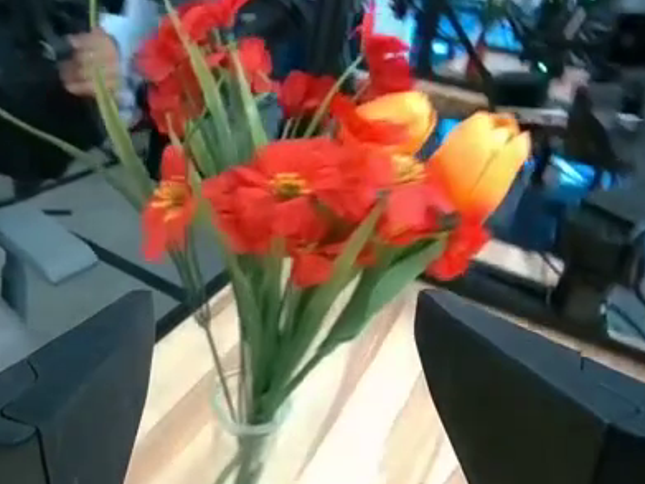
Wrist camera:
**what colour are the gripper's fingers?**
black or dark grey

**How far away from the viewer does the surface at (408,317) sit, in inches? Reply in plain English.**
It's 25.0 inches away.

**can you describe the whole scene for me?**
a glass vase of red and orange flowers with green stems and leaves stands on a light wooden surface with a striped grain. two dark gripper fingers come in from the left and right edges. the background is a blurry, cluttered room with dark equipment, and a person's hand shows at the upper left.

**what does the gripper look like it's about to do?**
reach for the bouquet or its vase

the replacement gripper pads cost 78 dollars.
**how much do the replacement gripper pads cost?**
the replacement gripper pads cost 78 dollars.

